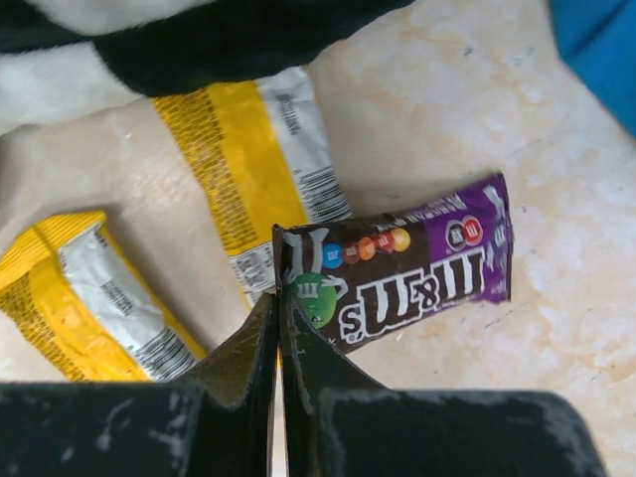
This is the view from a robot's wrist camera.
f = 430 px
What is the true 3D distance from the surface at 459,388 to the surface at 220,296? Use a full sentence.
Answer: A straight line from the surface at 459,388 to the surface at 220,296 would be 13.3 cm long.
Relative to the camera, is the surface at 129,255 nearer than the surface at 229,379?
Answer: no
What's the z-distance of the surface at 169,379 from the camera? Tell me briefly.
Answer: The camera depth at the surface at 169,379 is 17.7 cm.
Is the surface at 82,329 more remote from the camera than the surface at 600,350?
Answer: no
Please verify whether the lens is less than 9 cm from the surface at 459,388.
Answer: no
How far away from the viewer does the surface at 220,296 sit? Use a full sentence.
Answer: The estimated depth of the surface at 220,296 from the camera is 19.5 cm.
